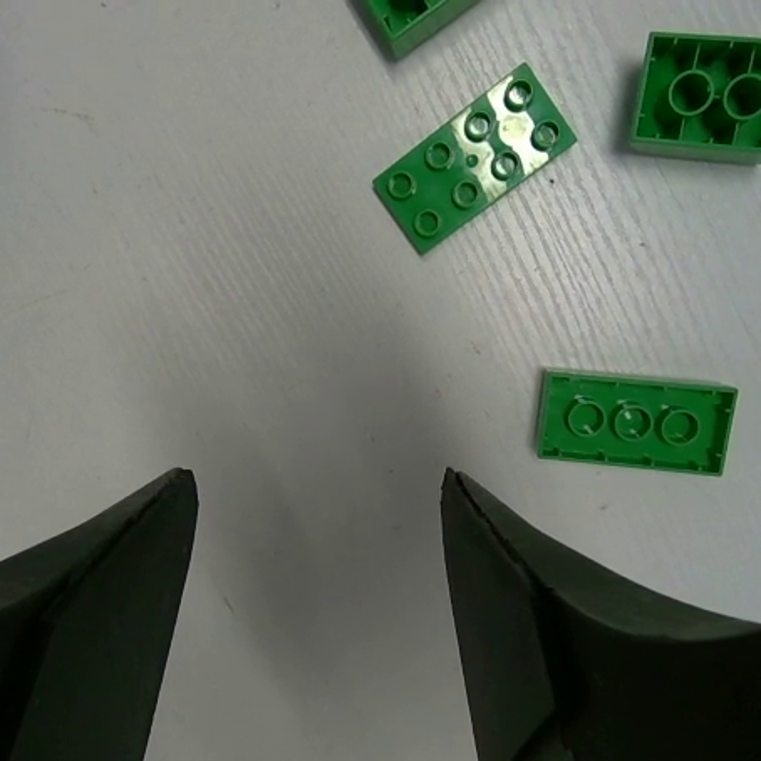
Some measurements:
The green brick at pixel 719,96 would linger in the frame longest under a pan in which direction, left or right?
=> Right
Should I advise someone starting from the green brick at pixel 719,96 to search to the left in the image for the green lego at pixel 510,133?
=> Yes
